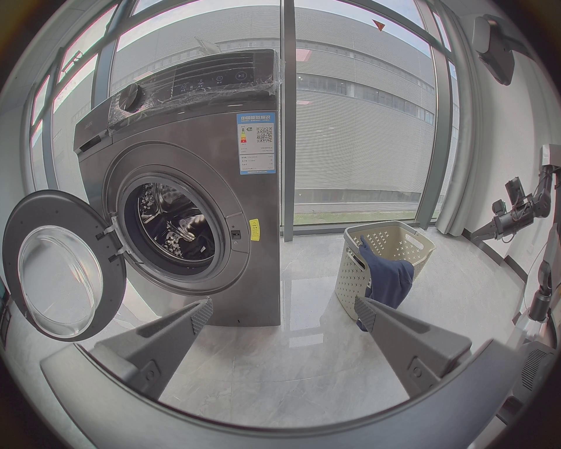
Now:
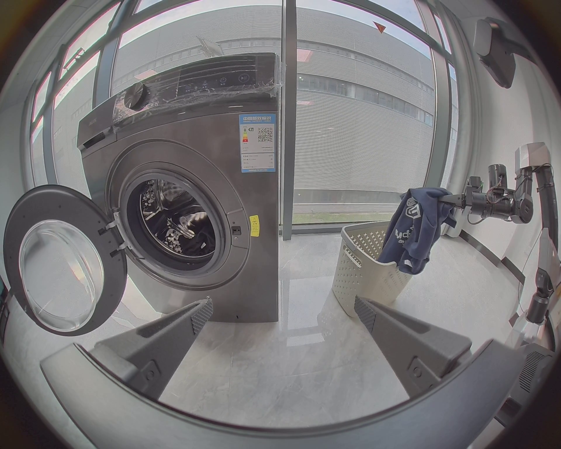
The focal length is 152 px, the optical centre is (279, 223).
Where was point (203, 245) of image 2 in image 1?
[203, 248]
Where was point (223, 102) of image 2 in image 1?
[220, 101]
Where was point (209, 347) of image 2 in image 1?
[211, 351]
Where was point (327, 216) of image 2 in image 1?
[329, 216]
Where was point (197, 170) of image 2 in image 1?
[194, 173]
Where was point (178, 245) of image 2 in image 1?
[178, 249]
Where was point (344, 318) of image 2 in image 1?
[347, 320]
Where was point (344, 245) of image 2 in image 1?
[347, 248]
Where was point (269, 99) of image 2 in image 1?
[268, 98]
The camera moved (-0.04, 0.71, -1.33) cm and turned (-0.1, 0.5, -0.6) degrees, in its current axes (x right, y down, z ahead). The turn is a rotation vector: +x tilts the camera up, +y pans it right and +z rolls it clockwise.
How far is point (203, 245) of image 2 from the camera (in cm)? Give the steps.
In image 1: (203, 248)
Lens distortion: too large to triangulate
Depth ≈ 49.5 cm
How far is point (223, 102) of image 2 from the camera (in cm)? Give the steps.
In image 1: (220, 101)
Lens distortion: too large to triangulate
Depth ≈ 21.6 cm
